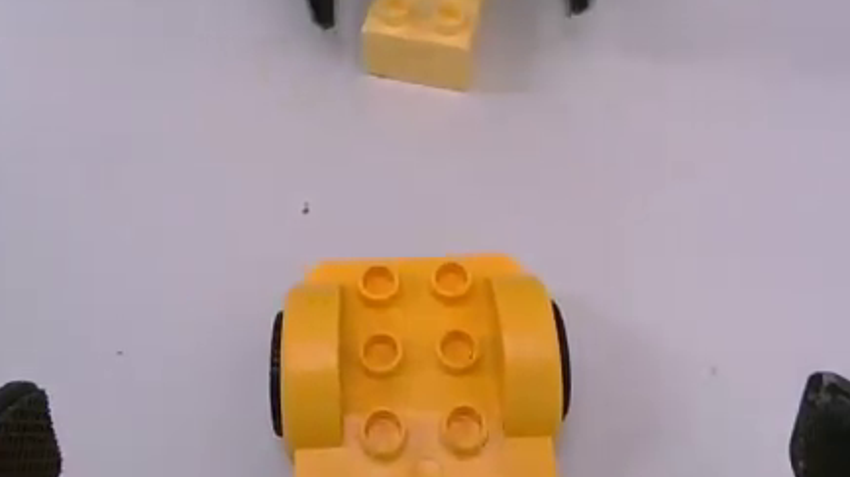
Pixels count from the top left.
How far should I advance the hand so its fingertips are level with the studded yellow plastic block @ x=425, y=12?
Roughly 15.2 cm
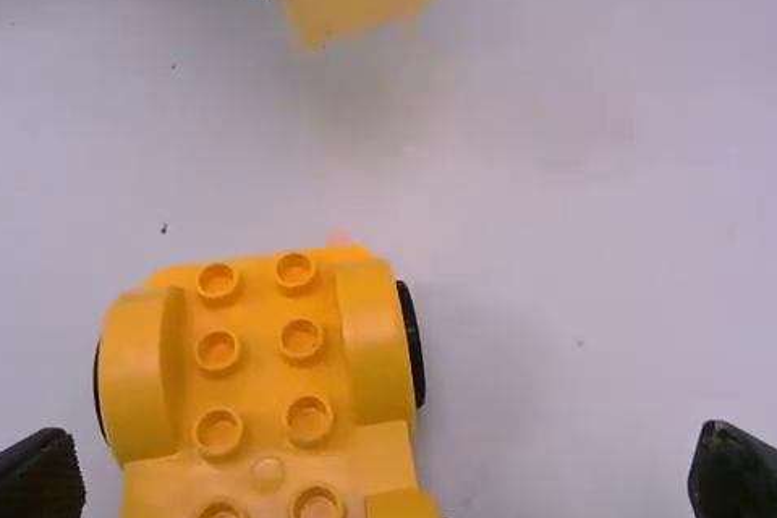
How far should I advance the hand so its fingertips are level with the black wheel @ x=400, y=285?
Roughly 4.1 cm
